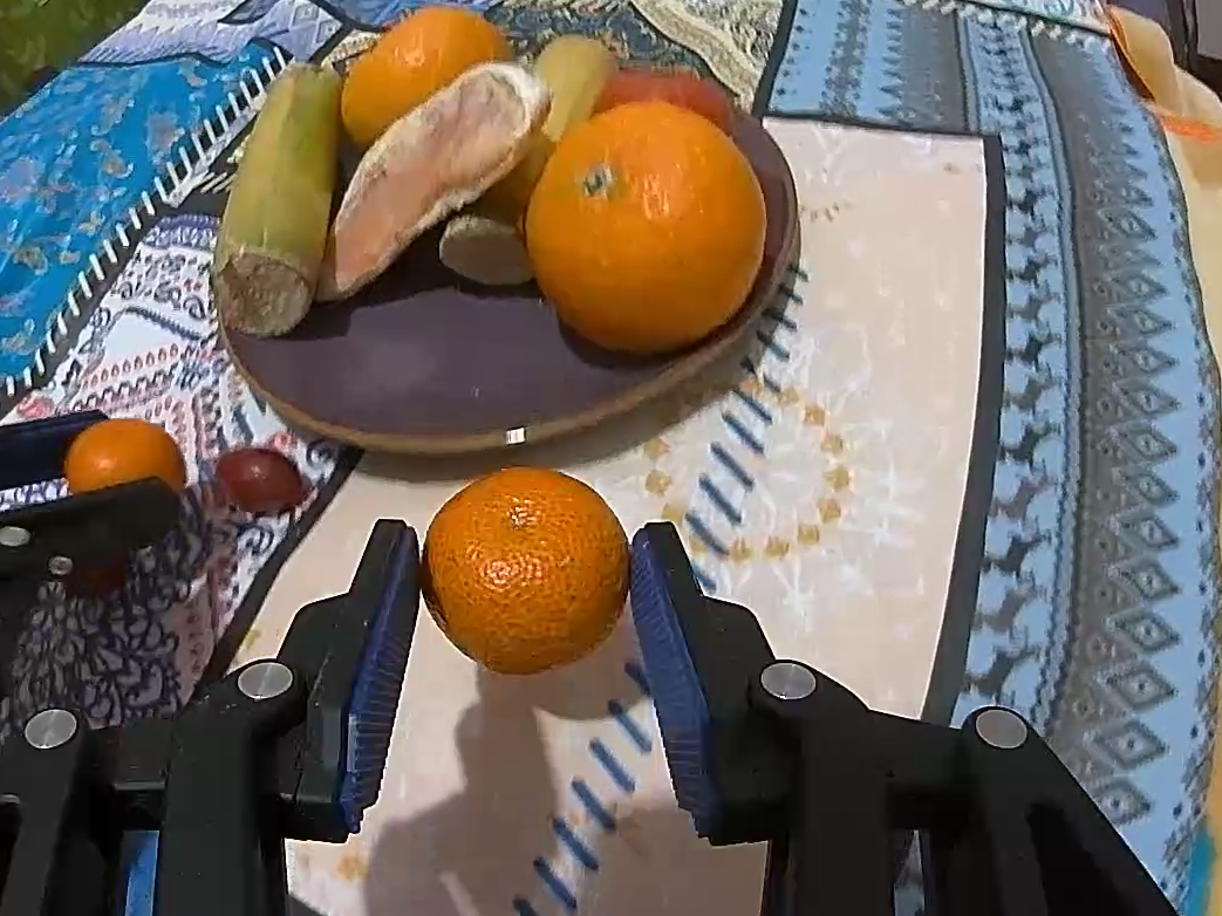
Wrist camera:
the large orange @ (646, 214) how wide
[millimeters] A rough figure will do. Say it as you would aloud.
Fifty-eight millimetres
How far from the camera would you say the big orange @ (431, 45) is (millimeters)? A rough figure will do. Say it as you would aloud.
Two hundred twenty-nine millimetres
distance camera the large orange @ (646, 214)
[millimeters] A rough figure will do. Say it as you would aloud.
One hundred sixty millimetres
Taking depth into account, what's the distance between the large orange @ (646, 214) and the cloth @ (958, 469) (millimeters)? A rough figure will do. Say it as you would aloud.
One hundred three millimetres
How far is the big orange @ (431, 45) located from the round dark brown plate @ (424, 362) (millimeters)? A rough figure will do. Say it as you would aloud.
One hundred nine millimetres
